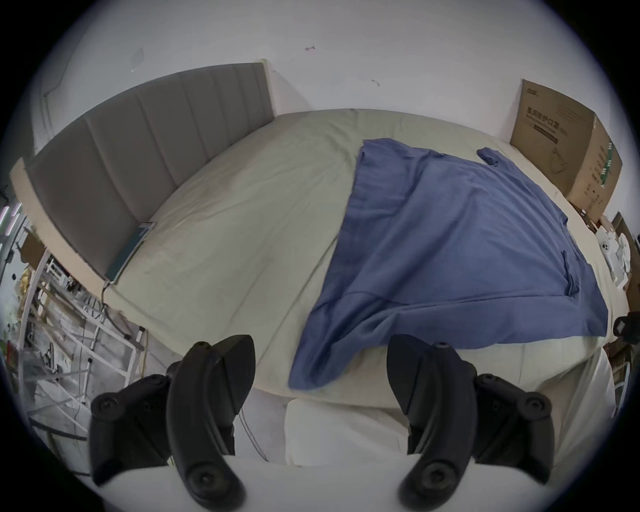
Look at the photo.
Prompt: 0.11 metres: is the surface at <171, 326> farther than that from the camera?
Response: Yes.

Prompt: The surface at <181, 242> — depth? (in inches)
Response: 10.3

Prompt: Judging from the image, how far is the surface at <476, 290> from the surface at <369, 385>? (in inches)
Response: 5.8

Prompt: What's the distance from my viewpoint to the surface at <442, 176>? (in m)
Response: 0.289

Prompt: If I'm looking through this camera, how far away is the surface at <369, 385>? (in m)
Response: 0.131

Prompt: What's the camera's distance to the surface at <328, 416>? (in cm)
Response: 12.3

